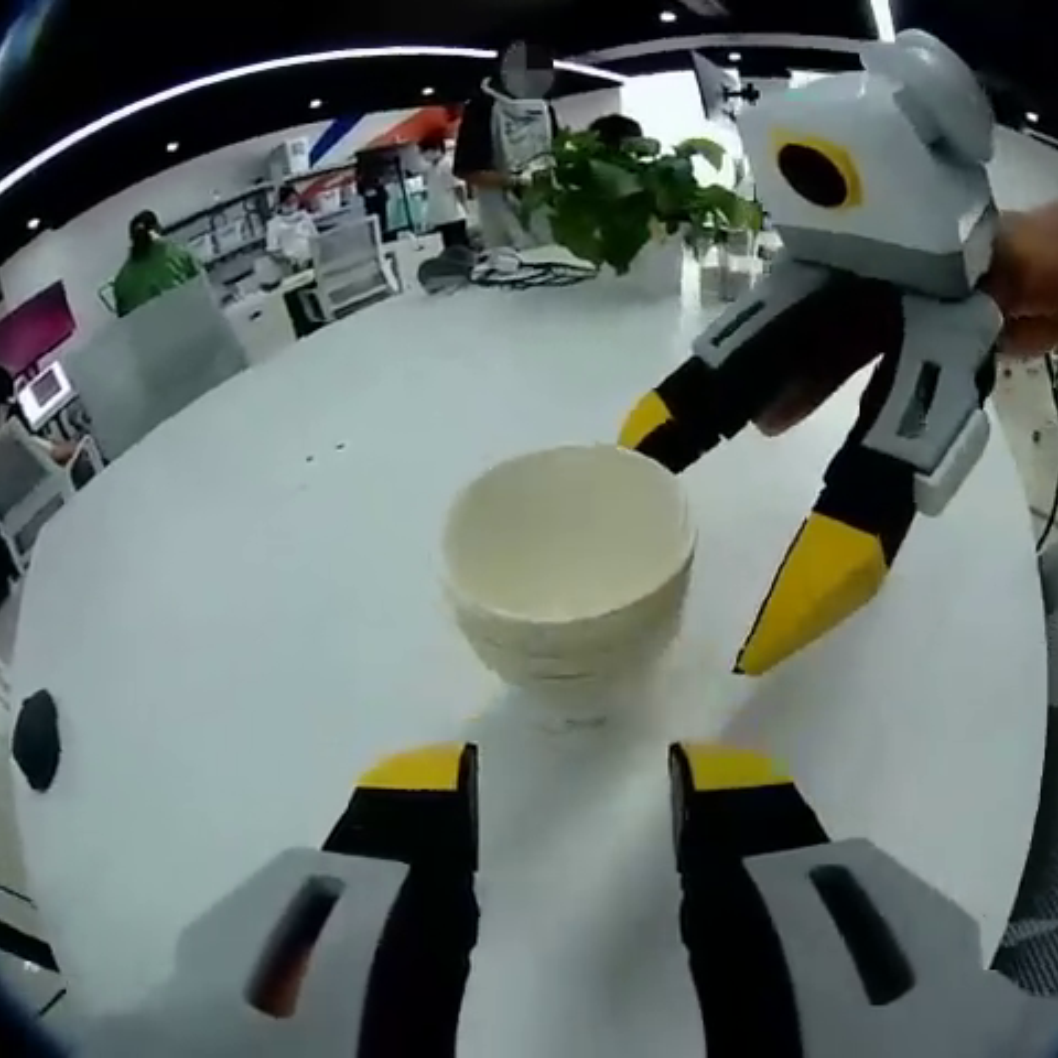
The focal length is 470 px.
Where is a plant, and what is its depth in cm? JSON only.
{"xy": [607, 197], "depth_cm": 53.6}
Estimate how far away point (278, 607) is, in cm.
26.4
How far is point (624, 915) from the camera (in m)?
0.134
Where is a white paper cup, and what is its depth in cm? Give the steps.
Position in the image: (567, 545)
Edge pixels: (446, 567), (688, 567)
Span in pixels = 688 - 446 = 242 px
Real span ≈ 6.5 cm
Distance from the camera = focal length * real span / span in pixels = 470 * 6.5 / 242 = 12.6 cm
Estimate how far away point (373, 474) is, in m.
0.366
